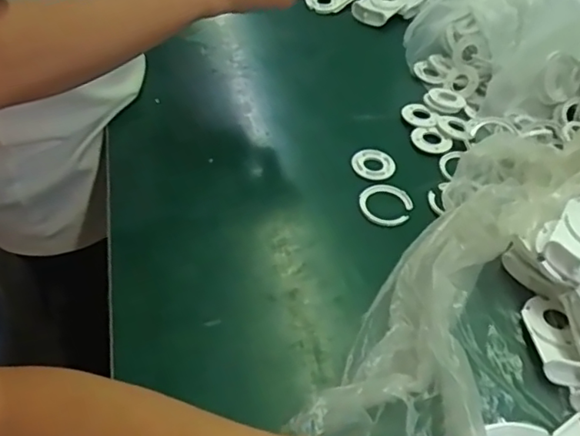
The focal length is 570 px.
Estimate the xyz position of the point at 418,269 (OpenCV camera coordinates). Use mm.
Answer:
(109, 44, 479)

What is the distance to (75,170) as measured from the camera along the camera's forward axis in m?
0.61

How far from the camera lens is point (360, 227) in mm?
546

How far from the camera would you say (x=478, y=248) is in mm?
489

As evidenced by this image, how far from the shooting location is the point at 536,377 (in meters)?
0.45

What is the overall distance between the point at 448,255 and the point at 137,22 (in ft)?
1.04

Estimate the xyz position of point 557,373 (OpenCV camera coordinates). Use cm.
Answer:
(20.6, 12.0, 43.9)

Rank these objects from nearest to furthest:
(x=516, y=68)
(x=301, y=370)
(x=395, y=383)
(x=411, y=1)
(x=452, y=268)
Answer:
(x=395, y=383), (x=301, y=370), (x=452, y=268), (x=516, y=68), (x=411, y=1)

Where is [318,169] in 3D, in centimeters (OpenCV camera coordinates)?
(2.9, -5.1, 59.5)

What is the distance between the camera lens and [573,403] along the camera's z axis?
0.43 metres

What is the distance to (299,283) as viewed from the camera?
49.6cm

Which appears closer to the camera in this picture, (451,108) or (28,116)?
(28,116)

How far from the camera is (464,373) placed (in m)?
0.40

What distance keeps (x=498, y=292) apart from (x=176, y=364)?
0.28 meters

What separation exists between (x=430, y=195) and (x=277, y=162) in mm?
161

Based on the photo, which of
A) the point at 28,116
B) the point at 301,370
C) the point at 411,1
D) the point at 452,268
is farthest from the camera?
the point at 411,1

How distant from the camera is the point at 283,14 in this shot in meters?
0.83

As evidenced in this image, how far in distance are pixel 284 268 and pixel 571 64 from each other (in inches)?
16.59

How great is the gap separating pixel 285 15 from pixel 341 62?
12.6 centimetres

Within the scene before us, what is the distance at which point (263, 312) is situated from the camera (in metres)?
0.47

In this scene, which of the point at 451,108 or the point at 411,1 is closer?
the point at 451,108

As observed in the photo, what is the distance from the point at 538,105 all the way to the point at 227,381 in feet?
1.55

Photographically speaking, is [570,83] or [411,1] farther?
[411,1]
